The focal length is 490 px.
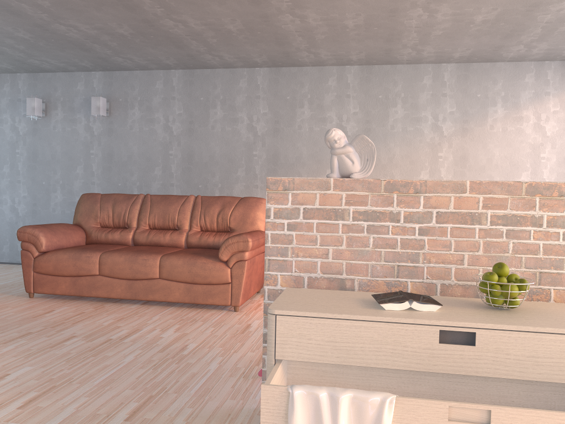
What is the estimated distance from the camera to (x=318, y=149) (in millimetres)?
5647

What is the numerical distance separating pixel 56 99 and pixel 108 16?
2.47 meters

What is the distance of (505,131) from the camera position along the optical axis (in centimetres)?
528

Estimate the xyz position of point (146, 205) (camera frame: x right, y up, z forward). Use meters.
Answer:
(-1.38, 0.07, 4.98)

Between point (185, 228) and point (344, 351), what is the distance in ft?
11.5

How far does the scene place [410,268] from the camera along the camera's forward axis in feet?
6.37

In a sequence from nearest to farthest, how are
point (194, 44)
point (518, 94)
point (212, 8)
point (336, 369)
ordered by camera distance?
point (336, 369) → point (212, 8) → point (194, 44) → point (518, 94)

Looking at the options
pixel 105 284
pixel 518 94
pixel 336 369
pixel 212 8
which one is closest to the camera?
pixel 336 369

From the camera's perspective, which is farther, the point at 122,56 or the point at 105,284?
the point at 122,56

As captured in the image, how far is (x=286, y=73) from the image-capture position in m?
5.68

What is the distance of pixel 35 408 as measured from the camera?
2193mm

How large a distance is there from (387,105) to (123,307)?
3497mm

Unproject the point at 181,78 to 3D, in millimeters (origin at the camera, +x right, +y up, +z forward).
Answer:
(-1223, 1617, 5912)

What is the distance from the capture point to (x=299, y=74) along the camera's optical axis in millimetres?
5660

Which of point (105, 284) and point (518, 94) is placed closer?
point (105, 284)

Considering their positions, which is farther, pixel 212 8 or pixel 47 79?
pixel 47 79

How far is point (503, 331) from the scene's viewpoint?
146cm

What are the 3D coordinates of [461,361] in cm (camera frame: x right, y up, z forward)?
(54, -45, 148)

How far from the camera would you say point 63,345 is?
3.09 metres

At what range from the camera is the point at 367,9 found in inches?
152

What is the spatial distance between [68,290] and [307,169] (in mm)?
2825

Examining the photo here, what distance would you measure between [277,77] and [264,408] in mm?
4818

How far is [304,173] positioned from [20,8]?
125 inches
